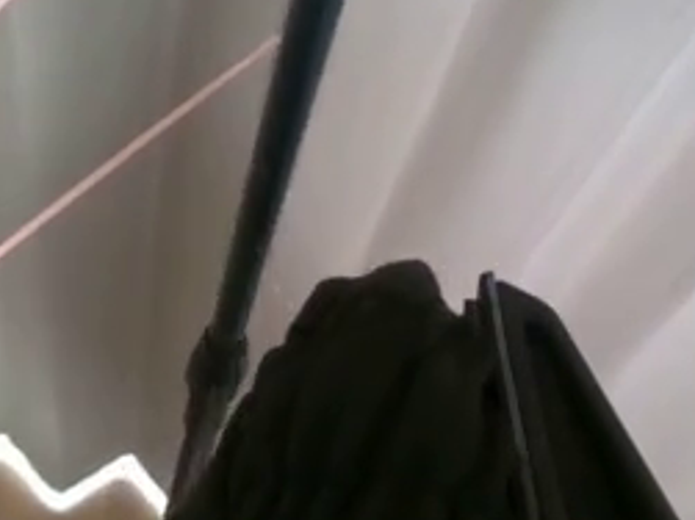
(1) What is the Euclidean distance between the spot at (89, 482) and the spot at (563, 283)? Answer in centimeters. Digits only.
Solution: 80.9
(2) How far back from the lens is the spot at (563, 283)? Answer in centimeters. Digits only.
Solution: 84.1
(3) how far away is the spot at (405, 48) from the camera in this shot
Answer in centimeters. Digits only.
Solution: 69.3
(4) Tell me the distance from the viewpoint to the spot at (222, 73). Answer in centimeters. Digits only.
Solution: 73.3
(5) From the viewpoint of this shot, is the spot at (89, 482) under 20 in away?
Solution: no
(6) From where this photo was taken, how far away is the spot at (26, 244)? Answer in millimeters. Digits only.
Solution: 876
